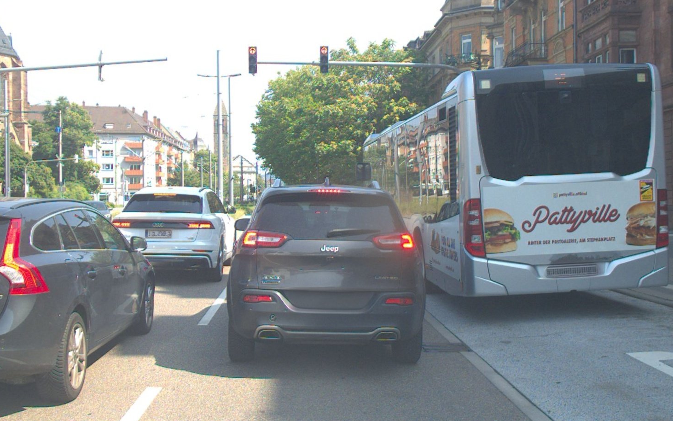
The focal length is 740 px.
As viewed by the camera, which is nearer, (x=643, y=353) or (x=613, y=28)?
(x=643, y=353)

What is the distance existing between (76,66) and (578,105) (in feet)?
59.5

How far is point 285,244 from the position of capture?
6.36m

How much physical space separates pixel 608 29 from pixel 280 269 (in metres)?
26.2

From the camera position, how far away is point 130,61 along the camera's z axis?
23055mm

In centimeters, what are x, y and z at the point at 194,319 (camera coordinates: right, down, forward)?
(-179, 130, 930)

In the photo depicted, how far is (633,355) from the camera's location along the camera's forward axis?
23.2 ft

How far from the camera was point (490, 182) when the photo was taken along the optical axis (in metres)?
8.85

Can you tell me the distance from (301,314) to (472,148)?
3.54 metres

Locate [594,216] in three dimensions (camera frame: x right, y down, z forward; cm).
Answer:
(306, 7, 895)

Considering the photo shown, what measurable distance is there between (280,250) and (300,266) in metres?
0.24

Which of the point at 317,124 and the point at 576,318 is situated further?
the point at 317,124

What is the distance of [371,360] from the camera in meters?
6.85

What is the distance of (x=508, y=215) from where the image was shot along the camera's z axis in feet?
29.2

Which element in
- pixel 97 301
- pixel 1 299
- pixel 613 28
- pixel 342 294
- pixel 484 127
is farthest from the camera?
pixel 613 28

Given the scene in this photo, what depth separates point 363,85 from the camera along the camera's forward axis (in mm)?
64236

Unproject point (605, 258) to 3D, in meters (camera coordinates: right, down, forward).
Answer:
(3.19, 0.54, 8.96)

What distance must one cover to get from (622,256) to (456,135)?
7.96 feet

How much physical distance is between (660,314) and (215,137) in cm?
4773

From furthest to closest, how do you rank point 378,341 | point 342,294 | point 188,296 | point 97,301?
point 188,296
point 378,341
point 342,294
point 97,301

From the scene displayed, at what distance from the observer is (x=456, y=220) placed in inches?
373

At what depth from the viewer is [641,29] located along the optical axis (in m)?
28.7

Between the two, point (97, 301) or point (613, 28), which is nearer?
point (97, 301)
